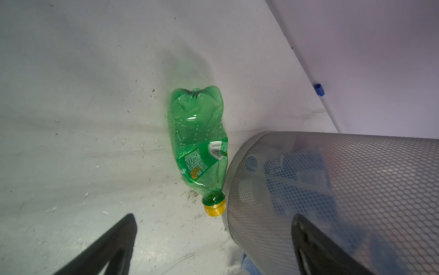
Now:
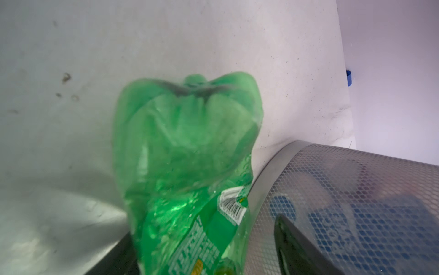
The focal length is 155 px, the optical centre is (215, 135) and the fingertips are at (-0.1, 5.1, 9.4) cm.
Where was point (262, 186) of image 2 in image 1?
[241, 153]
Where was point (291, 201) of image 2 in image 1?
[256, 158]
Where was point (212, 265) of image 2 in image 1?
[204, 171]
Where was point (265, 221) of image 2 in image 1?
[241, 170]
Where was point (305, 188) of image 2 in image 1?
[267, 153]
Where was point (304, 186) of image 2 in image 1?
[267, 152]
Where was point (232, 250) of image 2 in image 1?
[216, 170]
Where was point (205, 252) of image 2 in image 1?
[201, 165]
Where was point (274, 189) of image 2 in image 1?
[247, 153]
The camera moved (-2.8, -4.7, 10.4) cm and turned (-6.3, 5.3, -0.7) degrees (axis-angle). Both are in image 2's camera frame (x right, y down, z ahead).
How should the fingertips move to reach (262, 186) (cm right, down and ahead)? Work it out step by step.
In image 1: (241, 153)
Lens distortion: small
Corrected for the turn = (241, 153) rotated by (6.3, -5.3, 0.7) degrees = (226, 136)
Disparity in y = 136 - 186 = -50 px
Pixels from centre = 136 - 135 = 1 px
Depth = (focal length * move down - pixels from centre * move ahead) / disparity = (155 * (-4.7) - 1 * 10.4) / (-50) = (-728.5 - 10.4) / (-50) = -738.9 / (-50) = 14.8 cm
Right of the camera ≈ 4.5 cm
Down from the camera ≈ 4.6 cm
From the fingertips = (right, down, depth) - fingertips = (4.5, 4.6, 14.8) - (-0.1, 5.1, 9.4) = (4.6, -0.5, 5.4) cm
Would the fingertips close on that exact spot? no
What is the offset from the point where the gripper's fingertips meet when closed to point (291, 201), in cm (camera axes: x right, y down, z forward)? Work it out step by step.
In image 1: (256, 158)
Lens distortion: small
Corrected for the turn = (256, 158) rotated by (6.3, -5.3, 0.7) degrees = (240, 141)
Disparity in y = 141 - 201 = -60 px
Pixels from centre = 141 - 135 = 6 px
Depth = (focal length * move down - pixels from centre * move ahead) / disparity = (155 * (-4.7) - 6 * 10.4) / (-60) = (-728.5 - 62.4) / (-60) = -790.9 / (-60) = 13.2 cm
Right of the camera ≈ 6.5 cm
Down from the camera ≈ 5.3 cm
From the fingertips = (right, down, depth) - fingertips = (6.5, 5.3, 13.2) - (-0.1, 5.1, 9.4) = (6.6, 0.2, 3.8) cm
Would the fingertips close on that exact spot? no
